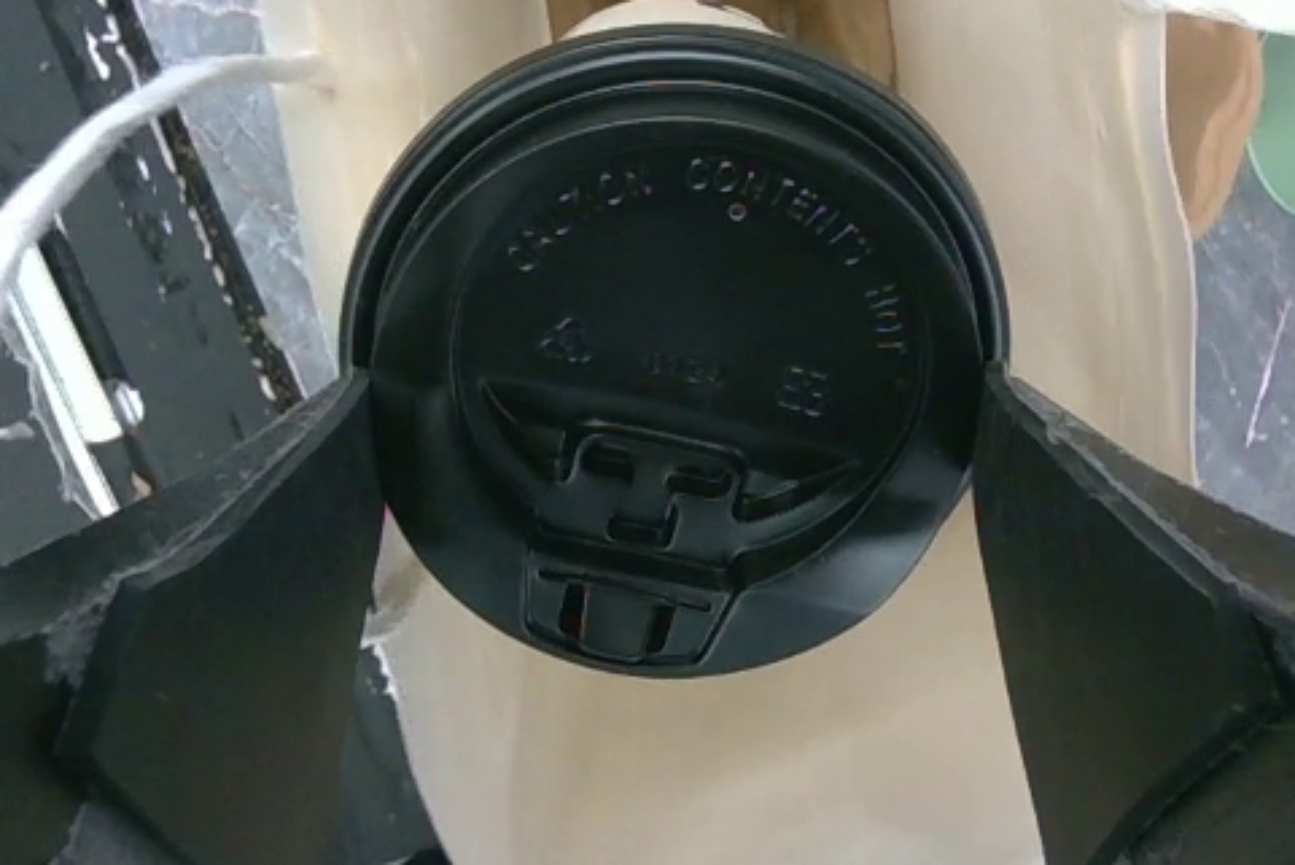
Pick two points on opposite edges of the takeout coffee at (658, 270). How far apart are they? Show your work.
Physical size: about 8.5 cm
Opposite edges: (595, 37), (766, 661)
Size in pixels = sqrt((766 - 595)^2 + (661 - 37)^2) = 647 px
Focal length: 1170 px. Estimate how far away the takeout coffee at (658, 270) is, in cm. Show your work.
Depth = focal length * physical size / size in pixels = 1170 * 8.5 / 647 = 15.4 cm
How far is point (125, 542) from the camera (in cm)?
9.1
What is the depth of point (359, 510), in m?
0.13
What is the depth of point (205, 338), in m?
0.39
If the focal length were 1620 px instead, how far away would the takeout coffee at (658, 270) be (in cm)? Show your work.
Depth = focal length * physical size / size in pixels = 1620 * 8.5 / 647 = 21.3 cm
